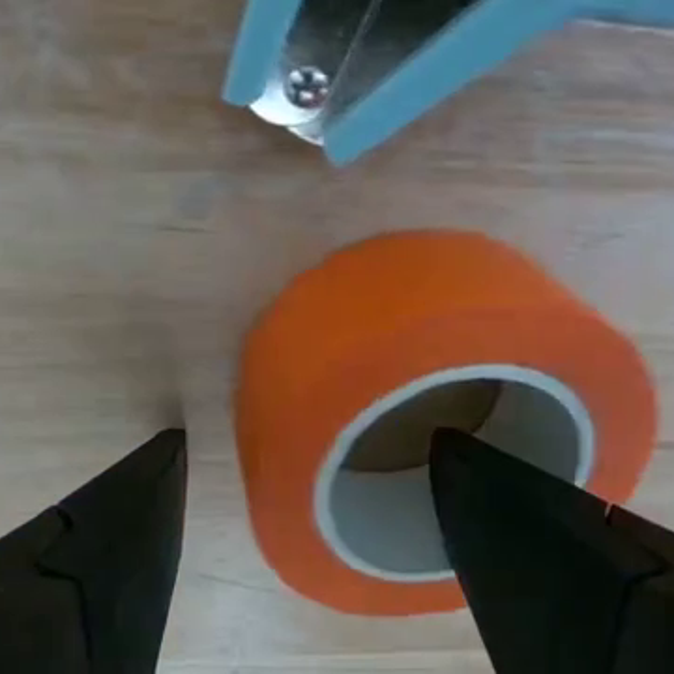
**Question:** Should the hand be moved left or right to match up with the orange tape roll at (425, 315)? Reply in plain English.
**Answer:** The lateral correction needed for the orange tape roll at (425, 315) is to the right.

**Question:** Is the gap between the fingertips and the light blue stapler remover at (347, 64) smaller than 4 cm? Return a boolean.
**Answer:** False

